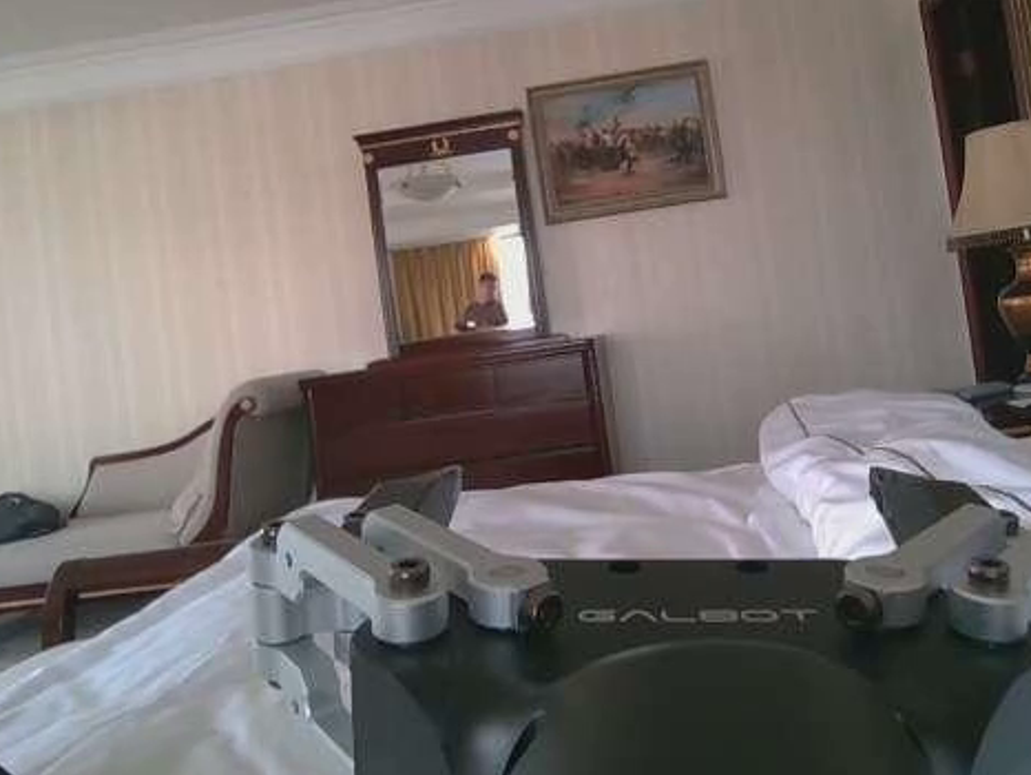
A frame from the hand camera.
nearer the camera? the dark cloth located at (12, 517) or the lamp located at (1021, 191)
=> the lamp
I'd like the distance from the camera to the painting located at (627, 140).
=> 146.5 inches
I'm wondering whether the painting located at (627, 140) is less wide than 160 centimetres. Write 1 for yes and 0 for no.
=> 1
